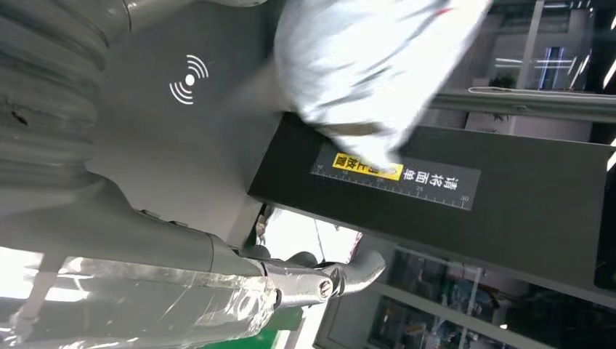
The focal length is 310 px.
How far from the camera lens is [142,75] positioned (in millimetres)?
313

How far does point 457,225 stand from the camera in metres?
0.33

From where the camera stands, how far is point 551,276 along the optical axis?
0.926ft

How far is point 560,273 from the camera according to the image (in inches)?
11.05

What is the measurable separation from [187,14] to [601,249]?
1.532 ft

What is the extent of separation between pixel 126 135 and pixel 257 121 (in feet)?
0.62

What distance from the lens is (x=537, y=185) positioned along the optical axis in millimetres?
316

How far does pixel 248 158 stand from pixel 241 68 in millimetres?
125

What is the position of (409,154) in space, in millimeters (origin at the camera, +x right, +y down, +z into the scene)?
(127, -31, 389)

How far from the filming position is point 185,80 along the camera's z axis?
13.94 inches

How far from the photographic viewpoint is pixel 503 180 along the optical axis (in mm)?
331

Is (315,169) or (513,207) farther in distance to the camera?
(315,169)

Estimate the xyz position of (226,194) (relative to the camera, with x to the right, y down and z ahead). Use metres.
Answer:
(-0.113, 0.022, 0.437)

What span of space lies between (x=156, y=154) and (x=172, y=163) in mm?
22

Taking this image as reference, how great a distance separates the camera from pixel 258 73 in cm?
44.7

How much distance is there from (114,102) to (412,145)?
1.085 ft

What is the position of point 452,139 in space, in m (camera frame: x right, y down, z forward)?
(0.174, -0.047, 0.373)

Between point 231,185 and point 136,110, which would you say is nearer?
point 136,110

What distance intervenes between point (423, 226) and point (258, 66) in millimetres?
306

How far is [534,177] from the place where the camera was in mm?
320
